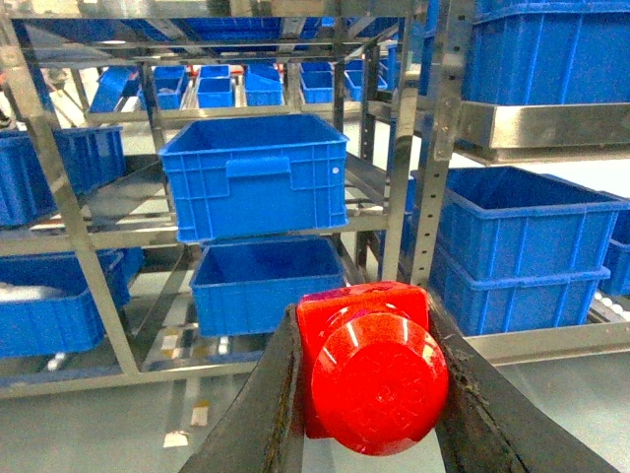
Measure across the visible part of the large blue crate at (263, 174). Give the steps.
True size ≈ 30.0 cm
Opposite edges: (170, 184), (344, 166)
Apparent size = √((344 - 170)² + (184 - 166)²) = 175 px
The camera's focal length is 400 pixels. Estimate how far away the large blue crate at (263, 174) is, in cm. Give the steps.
Depth = focal length · true size / apparent size = 400 · 30.0 / 175 = 68.6 cm
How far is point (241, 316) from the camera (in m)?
1.113
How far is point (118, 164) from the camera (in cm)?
133.4
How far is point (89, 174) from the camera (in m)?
1.149
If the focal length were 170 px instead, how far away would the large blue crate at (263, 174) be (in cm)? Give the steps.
Depth = focal length · true size / apparent size = 170 · 30.0 / 175 = 29.1 cm
